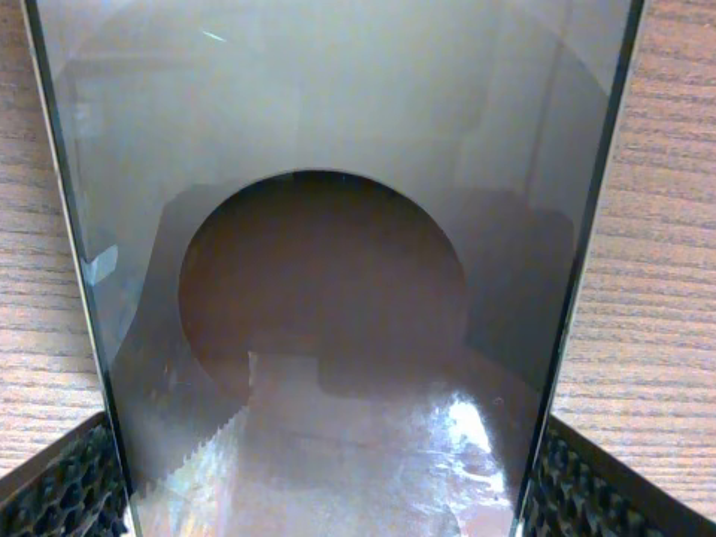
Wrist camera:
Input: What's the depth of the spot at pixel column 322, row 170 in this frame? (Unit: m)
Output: 0.075
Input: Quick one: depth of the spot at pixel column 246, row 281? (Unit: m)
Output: 0.080
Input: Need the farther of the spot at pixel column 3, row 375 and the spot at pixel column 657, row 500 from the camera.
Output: spot at pixel column 3, row 375
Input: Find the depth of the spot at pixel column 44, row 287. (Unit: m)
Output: 0.092
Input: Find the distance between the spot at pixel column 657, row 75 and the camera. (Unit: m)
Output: 0.090
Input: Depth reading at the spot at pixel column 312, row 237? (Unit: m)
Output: 0.079
